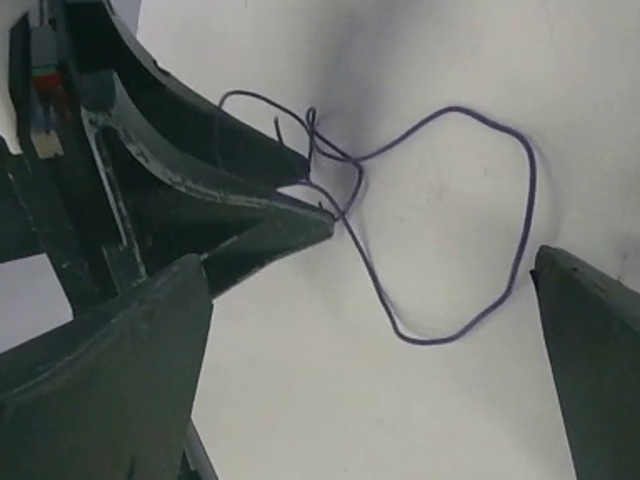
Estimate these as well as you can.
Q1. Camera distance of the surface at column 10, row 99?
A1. 7.2 in.

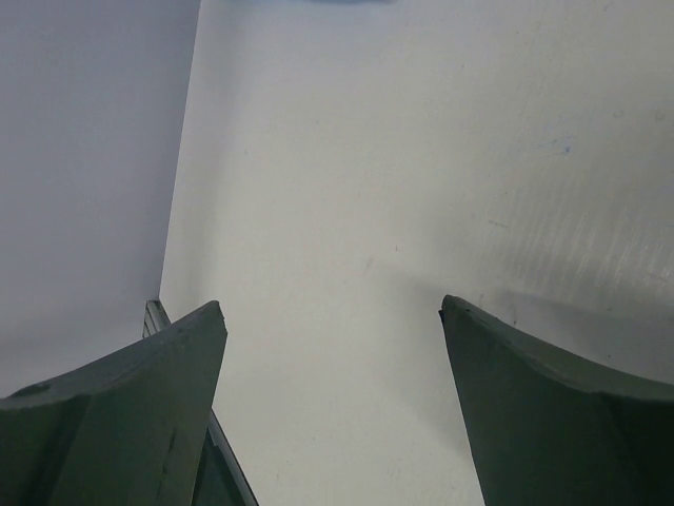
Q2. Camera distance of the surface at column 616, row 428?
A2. 2.3 in.

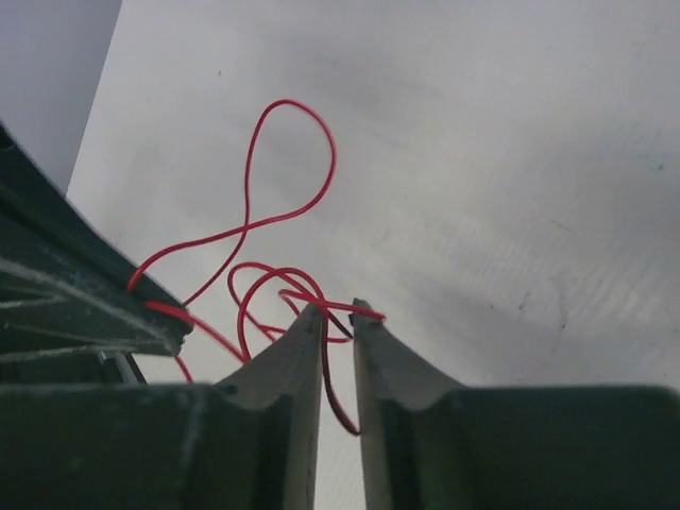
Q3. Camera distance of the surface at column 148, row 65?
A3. 17.9 in.

